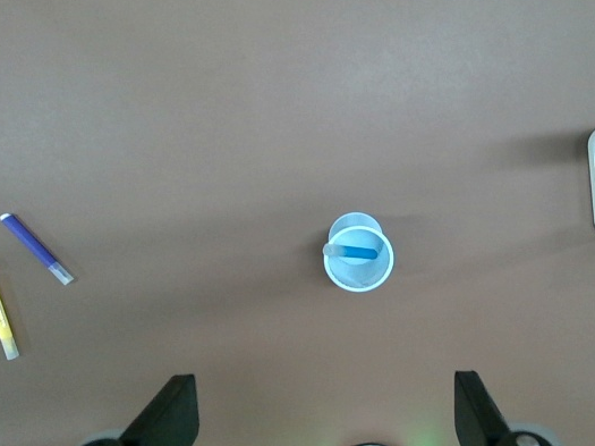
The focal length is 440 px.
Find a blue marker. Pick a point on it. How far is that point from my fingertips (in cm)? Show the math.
Where the fingertips would meet: at (326, 380), depth ≈ 16.4 cm
Blue marker: at (10, 221), depth ≈ 63.8 cm
Ahead = object depth - fingertip depth = 63.8 - 16.4 = 47.4 cm
Right of the fingertips ≈ -49.5 cm
Down from the fingertips ≈ -5.8 cm
Distance = √(ahead² + right² + down²) = √(47.4² + (-49.5)² + (-5.8)²) = 68.8 cm
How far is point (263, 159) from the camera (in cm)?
63.7
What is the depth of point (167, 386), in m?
0.14
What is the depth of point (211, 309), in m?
0.69
